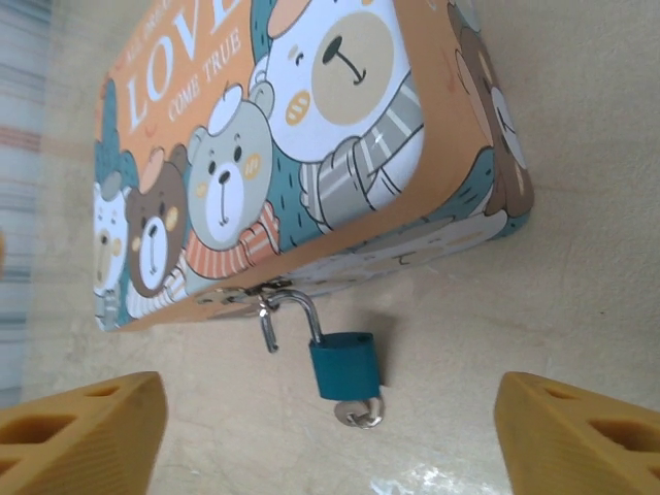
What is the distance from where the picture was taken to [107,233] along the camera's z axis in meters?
0.179

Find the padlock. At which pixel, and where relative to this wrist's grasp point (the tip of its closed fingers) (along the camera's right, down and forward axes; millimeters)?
[343,364], offset (3, 7, 53)

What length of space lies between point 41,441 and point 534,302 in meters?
0.129

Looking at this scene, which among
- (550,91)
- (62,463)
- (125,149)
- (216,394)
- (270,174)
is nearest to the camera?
(62,463)

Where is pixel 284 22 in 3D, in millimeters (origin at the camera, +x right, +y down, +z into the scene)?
(-12, -58, 103)

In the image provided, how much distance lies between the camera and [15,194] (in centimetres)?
65.6

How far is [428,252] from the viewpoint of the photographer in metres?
0.132

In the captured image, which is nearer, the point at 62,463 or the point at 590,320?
the point at 62,463

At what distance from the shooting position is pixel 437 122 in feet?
0.251

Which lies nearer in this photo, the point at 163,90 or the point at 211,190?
the point at 211,190

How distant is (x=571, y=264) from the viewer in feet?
0.388

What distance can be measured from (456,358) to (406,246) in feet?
0.162

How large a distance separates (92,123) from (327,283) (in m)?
0.434

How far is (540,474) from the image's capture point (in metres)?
0.076

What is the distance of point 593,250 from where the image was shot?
0.377ft

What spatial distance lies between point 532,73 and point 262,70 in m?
0.088

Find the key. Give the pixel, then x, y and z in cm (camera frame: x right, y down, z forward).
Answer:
(359, 413), at (1.2, 6.9, 16.7)

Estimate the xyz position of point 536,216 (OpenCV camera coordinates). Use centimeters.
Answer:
(6.5, -0.9, 12.6)

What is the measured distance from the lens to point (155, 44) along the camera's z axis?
160mm
